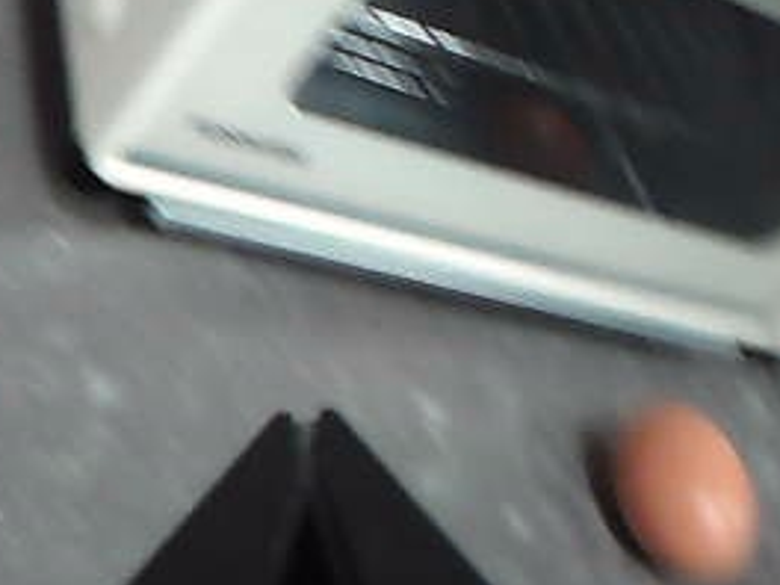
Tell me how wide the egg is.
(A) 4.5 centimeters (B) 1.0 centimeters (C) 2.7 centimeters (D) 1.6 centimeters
A

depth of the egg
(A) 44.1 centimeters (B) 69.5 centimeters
A

